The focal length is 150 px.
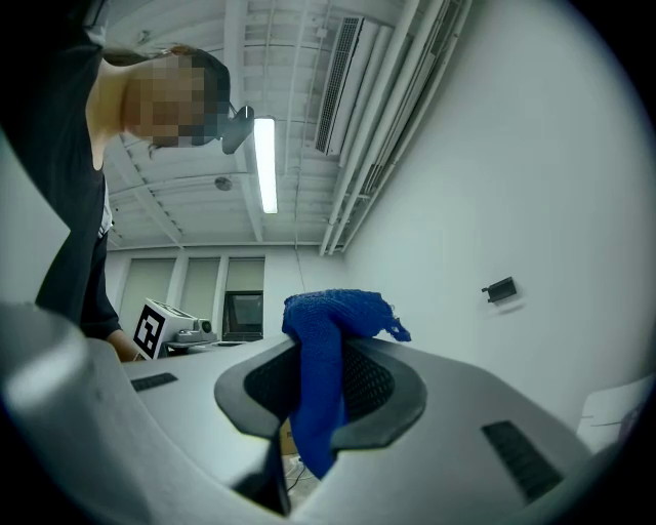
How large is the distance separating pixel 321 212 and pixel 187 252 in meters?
2.77

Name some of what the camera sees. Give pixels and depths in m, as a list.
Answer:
- cloth (322, 349): 0.080 m

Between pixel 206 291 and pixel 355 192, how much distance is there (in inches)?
116.04

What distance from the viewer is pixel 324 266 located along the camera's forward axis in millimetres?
2939

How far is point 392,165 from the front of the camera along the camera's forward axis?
4.661 feet

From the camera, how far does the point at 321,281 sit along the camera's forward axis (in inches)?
109.11

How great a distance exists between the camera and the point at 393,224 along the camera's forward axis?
1.63 m

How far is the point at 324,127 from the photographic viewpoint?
119.1cm

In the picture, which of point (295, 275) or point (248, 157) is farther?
point (295, 275)

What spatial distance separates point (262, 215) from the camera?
2402 millimetres

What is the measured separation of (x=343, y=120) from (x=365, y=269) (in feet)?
6.18

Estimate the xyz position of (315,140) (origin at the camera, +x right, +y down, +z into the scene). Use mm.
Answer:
(-116, -1188, 1354)

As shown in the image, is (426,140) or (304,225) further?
(304,225)

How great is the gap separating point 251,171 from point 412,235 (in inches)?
71.88

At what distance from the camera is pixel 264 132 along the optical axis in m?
1.07

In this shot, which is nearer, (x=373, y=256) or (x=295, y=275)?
(x=373, y=256)

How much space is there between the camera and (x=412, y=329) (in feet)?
4.29

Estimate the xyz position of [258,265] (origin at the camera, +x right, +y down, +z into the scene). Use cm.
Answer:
(-130.7, 13.6, 284.8)
